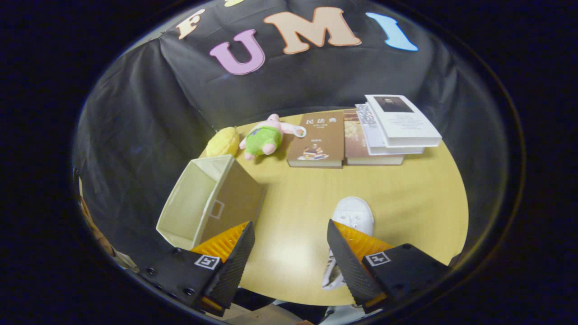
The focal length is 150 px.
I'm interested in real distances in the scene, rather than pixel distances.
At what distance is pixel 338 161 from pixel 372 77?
20.82 inches

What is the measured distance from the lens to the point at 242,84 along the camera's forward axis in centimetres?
66.7

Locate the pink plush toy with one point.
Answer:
[266, 137]

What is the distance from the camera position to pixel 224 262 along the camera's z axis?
6.7cm

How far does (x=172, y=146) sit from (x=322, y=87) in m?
0.941

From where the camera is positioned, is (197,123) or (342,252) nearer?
(342,252)

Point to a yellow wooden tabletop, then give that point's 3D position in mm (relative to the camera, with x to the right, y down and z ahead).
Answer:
[406, 198], at (281, 86, 279)

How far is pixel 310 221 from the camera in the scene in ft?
1.106

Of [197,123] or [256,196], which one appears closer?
[256,196]

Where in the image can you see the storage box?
(205,205)

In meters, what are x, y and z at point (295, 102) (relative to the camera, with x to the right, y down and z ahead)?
(0.018, -0.410, 0.734)

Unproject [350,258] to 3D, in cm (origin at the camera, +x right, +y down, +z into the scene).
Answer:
(3.8, 6.7, 7.4)

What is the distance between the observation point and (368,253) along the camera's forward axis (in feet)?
0.246

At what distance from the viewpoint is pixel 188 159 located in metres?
0.801

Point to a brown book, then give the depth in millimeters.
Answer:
[316, 141], 457 millimeters

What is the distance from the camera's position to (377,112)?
35.6 cm

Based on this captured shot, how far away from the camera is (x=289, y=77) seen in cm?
60.5

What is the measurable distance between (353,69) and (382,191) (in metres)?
0.604

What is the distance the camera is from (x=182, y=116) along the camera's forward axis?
2.388ft

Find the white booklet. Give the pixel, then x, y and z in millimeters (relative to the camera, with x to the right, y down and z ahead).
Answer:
[402, 119], at (301, -153, 305)

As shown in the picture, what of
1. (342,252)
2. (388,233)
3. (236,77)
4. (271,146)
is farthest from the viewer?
(236,77)

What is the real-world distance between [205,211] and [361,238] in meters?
0.255
